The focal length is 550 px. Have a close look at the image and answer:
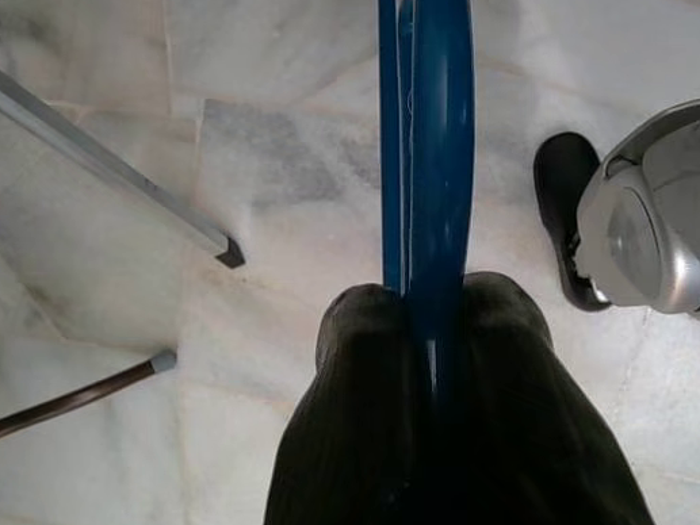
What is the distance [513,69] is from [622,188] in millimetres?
329

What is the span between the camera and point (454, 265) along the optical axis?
7.8 cm

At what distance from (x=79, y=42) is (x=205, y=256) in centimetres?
29.4

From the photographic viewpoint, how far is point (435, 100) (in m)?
0.076

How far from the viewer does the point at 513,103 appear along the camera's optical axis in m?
0.582

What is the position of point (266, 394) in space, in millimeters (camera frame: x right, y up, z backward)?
(-104, -167, -704)

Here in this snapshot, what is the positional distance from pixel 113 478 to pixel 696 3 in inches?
36.23

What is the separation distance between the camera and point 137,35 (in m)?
0.666

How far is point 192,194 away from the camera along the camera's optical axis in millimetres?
681

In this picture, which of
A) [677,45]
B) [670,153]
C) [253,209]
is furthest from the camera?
[253,209]

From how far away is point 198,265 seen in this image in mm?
695

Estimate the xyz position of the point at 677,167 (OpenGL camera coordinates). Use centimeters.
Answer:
(14.0, 4.1, -22.8)

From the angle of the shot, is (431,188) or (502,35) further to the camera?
(502,35)

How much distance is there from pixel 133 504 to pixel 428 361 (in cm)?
84.8

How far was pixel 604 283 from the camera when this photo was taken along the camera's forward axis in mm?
425

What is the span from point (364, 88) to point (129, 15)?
11.57 inches

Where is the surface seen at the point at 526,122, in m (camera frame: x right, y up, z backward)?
(0.189, 0.150, -0.582)

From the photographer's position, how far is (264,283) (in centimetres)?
67.8

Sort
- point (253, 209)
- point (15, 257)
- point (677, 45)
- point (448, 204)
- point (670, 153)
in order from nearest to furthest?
1. point (448, 204)
2. point (670, 153)
3. point (677, 45)
4. point (253, 209)
5. point (15, 257)

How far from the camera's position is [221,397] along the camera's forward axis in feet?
2.364

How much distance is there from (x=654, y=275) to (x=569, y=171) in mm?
308

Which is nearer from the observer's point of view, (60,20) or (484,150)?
(484,150)

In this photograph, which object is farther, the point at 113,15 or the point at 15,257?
the point at 15,257
